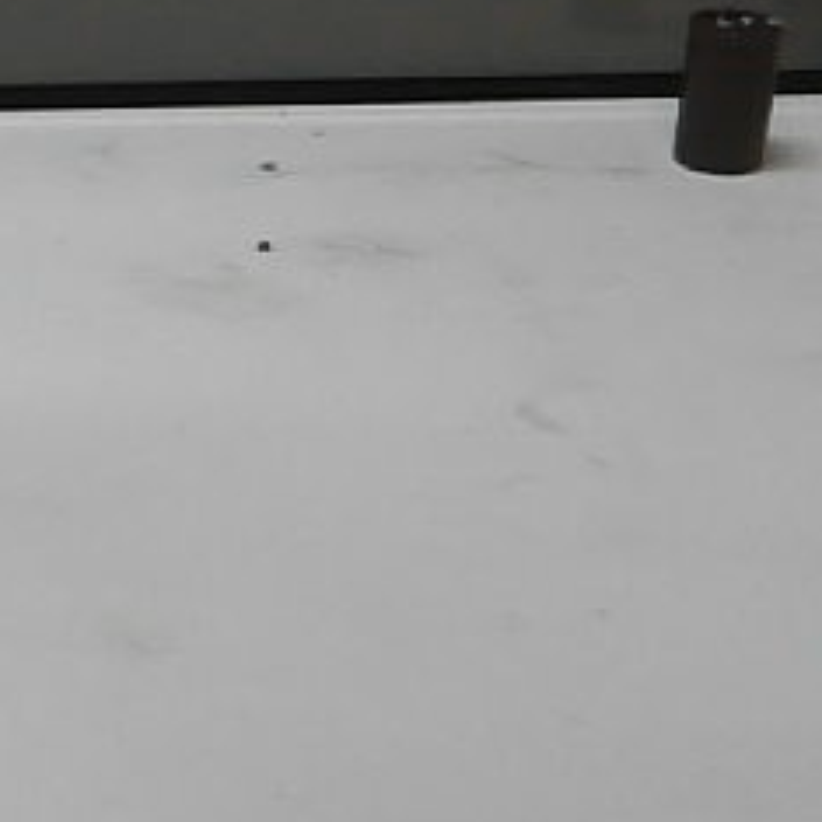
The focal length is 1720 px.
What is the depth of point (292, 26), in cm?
65.9
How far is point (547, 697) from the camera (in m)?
0.35
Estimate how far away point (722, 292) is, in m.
0.52
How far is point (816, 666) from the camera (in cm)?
36.1
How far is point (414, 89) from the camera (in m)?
0.66
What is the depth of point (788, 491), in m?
0.42
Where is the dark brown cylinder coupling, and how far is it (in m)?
(732, 54), 0.574 m
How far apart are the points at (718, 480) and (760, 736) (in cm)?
9.4
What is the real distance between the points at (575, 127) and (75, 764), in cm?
37.0
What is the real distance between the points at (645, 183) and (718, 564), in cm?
21.9
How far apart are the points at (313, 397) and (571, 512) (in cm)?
8.1
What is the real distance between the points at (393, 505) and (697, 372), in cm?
11.1
